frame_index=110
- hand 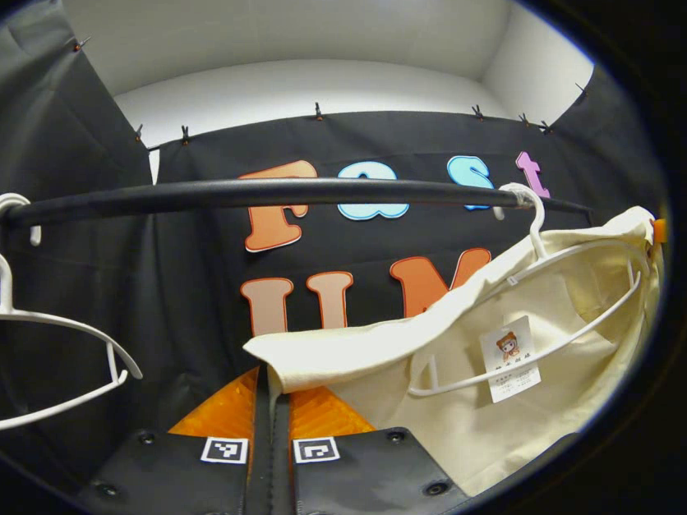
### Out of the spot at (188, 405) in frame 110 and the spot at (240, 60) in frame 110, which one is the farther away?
The spot at (240, 60) in frame 110.

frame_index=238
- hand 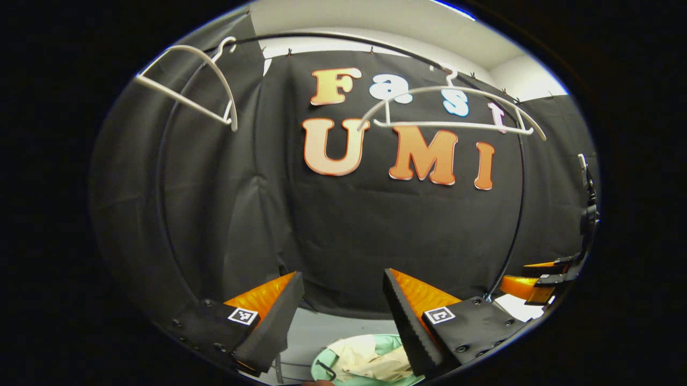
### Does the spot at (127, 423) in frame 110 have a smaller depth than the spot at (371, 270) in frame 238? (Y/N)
Y.

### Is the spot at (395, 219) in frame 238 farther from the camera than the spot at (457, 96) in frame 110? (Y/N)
N.

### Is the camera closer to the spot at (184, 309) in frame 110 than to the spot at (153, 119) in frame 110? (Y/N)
Y.

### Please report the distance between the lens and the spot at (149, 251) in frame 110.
66.1 centimeters.

